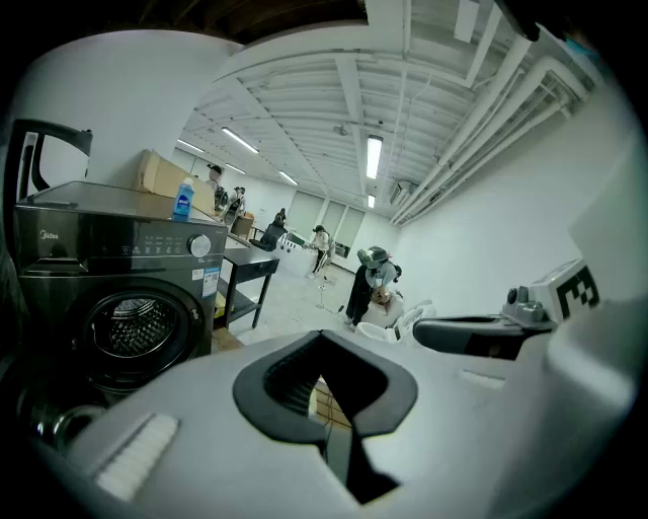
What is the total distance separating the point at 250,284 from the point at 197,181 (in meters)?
1.91

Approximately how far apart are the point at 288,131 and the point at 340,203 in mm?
2796

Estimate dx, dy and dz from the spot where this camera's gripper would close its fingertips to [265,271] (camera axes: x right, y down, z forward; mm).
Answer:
(-462, 75, 1134)

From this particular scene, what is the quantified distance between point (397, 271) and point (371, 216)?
9.790 feet

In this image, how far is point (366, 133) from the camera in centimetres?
183.7

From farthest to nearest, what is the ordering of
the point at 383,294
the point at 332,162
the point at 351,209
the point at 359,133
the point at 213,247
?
the point at 351,209 > the point at 332,162 > the point at 383,294 > the point at 359,133 > the point at 213,247

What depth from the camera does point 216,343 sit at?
0.85m

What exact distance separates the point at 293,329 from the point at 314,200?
425.9cm

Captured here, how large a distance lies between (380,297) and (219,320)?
7.584 feet

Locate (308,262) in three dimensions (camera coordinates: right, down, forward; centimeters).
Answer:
(-28.3, 14.9, 376.3)

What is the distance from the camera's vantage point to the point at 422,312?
1.48 m

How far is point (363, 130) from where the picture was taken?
1778mm

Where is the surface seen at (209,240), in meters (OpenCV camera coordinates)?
(-0.325, -0.045, 0.391)

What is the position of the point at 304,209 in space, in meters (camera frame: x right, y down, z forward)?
(-0.522, -1.580, 5.024)

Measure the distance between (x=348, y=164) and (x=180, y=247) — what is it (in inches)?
148.11

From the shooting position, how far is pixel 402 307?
7.153ft

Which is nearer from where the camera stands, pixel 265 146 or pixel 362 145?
pixel 362 145

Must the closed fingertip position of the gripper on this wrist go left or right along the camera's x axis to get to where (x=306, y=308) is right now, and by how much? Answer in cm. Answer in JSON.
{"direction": "left", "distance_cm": 22.7}

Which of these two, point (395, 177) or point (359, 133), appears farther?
point (395, 177)

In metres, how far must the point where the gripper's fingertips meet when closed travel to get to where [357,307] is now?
2.31

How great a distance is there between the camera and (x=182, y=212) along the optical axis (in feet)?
1.21

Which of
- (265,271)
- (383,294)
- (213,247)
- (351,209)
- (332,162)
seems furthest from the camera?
(351,209)

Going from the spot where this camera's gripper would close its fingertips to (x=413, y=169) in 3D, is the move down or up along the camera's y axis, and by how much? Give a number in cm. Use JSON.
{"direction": "up", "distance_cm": 166.9}

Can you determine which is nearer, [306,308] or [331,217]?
[306,308]

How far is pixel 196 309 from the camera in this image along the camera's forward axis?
0.43 meters

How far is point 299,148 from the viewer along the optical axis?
3.21m

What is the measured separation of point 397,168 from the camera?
2590 millimetres
